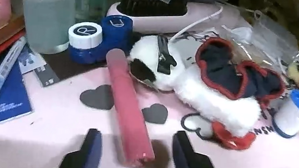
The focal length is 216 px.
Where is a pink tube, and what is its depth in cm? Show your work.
Location: (129, 107)
Opposite edges: (114, 110), (139, 105)
Apparent size = √((139 − 114)² + (110 − 105)²) = 25 px
True size ≈ 1.7 cm
Depth = focal length × true size ÷ apparent size = 216 × 1.7 ÷ 25 = 14.7 cm
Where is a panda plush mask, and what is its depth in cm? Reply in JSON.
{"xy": [206, 90], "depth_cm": 14.2}
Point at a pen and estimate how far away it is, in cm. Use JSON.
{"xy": [0, 81], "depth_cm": 14.3}
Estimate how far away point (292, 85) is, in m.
0.218
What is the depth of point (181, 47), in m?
0.236
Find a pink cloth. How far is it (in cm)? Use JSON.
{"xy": [29, 157], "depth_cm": 11.5}
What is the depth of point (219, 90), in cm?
13.8
